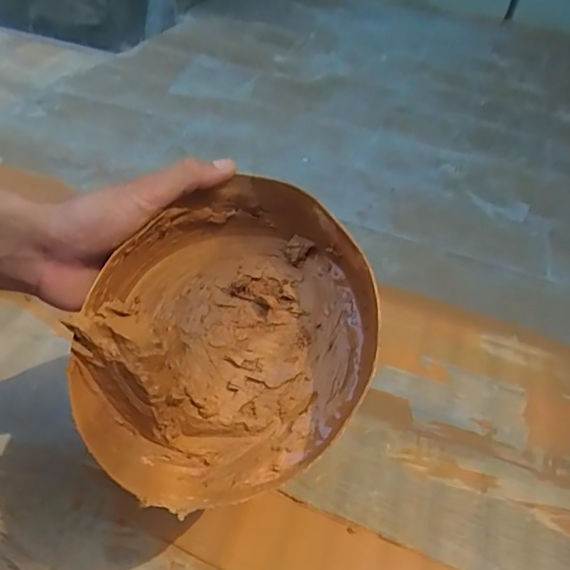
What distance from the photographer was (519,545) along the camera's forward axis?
0.412 m

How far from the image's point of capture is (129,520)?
397 mm

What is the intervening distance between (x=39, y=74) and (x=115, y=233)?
1.324 metres

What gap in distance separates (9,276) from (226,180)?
0.144 metres

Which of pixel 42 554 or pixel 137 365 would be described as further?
pixel 42 554

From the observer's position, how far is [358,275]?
0.300 meters

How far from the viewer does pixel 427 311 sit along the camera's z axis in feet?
1.996

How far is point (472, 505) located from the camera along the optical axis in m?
0.435

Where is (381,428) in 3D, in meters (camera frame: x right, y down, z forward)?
(0.092, 0.137, 0.481)

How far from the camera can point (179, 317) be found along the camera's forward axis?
329 mm

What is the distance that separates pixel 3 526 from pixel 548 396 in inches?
20.41

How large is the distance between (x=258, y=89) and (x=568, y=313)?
71.4 centimetres

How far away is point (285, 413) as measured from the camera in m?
0.303

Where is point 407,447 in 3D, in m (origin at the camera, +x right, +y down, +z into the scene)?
(0.114, 0.152, 0.471)

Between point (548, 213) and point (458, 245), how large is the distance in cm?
22.2

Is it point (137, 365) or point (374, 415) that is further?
point (374, 415)

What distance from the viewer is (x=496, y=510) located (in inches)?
17.08

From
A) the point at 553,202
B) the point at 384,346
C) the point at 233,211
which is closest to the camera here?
the point at 233,211

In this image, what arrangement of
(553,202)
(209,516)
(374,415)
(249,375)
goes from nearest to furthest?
(249,375)
(209,516)
(374,415)
(553,202)

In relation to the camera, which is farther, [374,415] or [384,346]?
[384,346]

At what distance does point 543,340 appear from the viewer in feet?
1.960

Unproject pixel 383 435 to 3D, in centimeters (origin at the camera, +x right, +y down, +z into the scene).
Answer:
(9.3, 14.2, 47.7)
